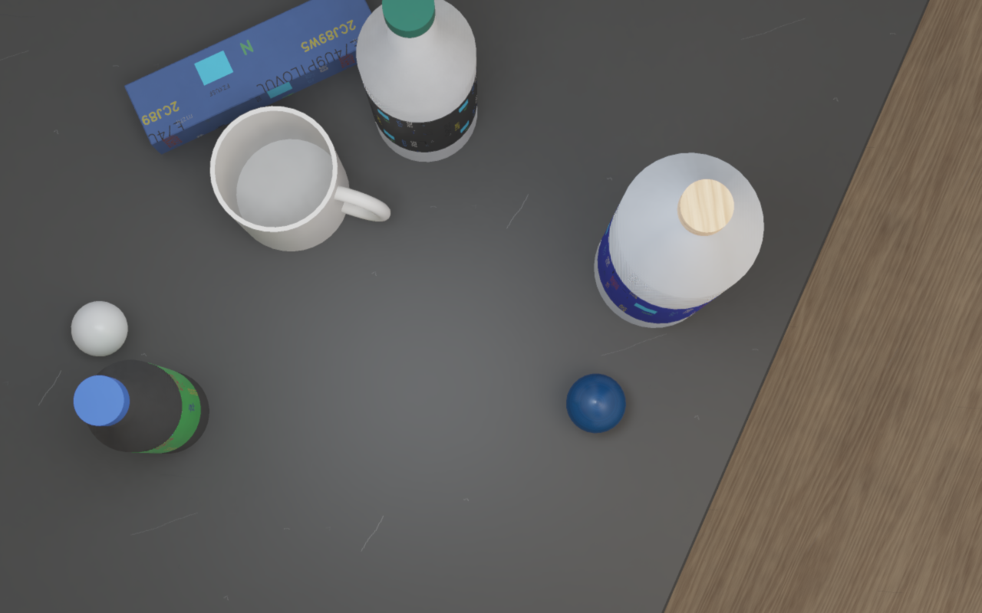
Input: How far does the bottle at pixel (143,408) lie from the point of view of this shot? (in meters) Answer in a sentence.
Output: It's 1.11 m away.
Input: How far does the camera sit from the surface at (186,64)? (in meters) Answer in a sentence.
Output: That's 1.26 m.
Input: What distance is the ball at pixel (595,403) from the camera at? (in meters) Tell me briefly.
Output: 1.24 m, roughly.
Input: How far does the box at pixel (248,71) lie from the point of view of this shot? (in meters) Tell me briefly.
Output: Roughly 1.26 m from the viewpoint.
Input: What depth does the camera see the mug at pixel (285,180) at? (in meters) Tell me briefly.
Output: Somewhere near 1.29 m.
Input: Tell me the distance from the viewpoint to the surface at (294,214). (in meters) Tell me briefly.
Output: Somewhere near 1.29 m.
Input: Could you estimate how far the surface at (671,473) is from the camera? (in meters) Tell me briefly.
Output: Depth: 1.28 m.
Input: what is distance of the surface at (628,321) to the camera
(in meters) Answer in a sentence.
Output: It's 1.29 m away.
